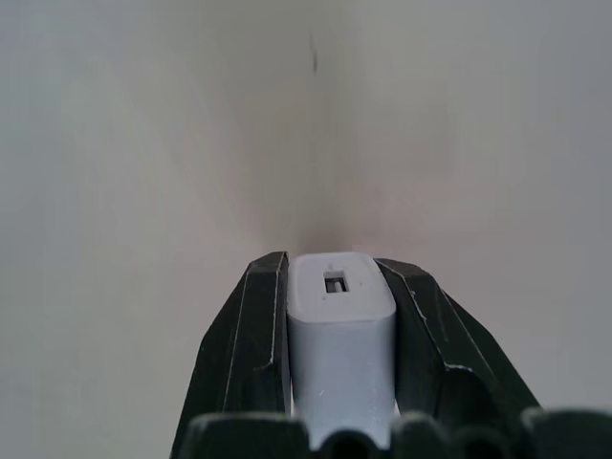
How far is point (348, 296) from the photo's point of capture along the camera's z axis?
8.1cm

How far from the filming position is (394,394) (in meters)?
0.078

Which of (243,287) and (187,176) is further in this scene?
(187,176)

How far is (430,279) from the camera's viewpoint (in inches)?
3.07

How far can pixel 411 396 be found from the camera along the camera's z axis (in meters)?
0.070

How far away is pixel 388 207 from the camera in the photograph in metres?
0.117

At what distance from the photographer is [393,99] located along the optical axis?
0.357 feet

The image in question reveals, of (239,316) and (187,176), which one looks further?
(187,176)

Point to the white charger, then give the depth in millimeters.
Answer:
[341,330], 74 millimeters

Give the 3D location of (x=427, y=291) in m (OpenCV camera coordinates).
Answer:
(0.025, 0.012, 0.075)

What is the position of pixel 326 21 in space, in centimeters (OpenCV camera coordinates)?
(0.7, -5.7, 10.4)

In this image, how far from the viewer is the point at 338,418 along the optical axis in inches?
3.14

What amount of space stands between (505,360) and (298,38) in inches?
3.66

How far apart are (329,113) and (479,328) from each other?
7.1cm

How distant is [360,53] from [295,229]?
0.178 feet

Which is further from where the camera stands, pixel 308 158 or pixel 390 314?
pixel 308 158

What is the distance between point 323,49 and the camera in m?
0.106

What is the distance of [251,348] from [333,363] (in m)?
0.021
